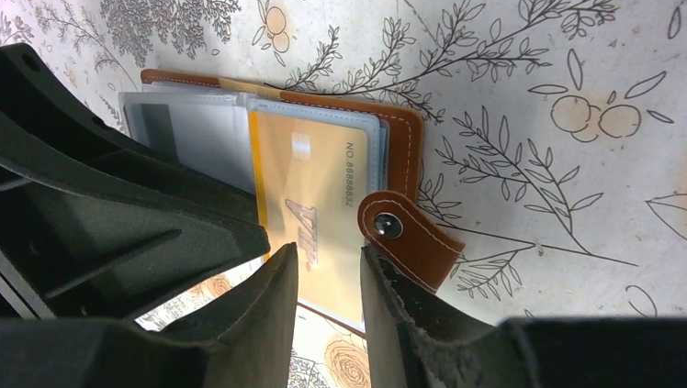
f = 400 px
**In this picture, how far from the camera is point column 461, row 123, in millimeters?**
120 millimeters

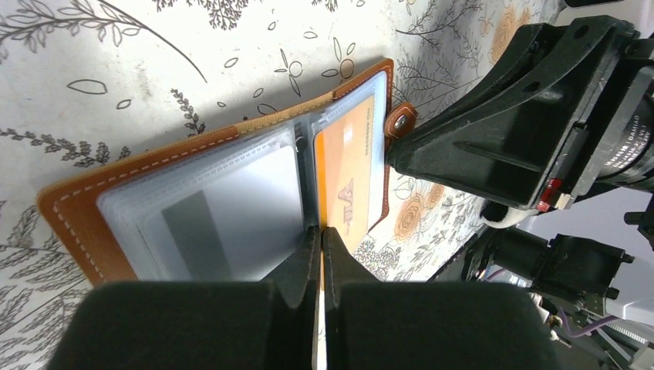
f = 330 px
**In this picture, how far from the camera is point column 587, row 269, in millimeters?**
394 millimeters

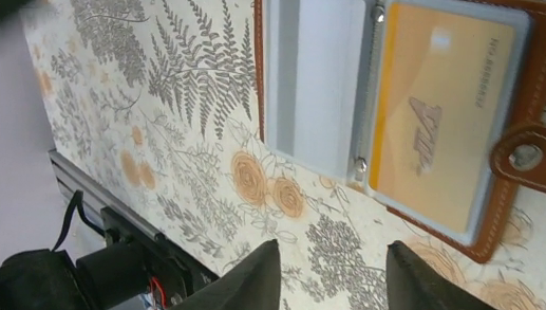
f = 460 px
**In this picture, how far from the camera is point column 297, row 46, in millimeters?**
224 millimeters

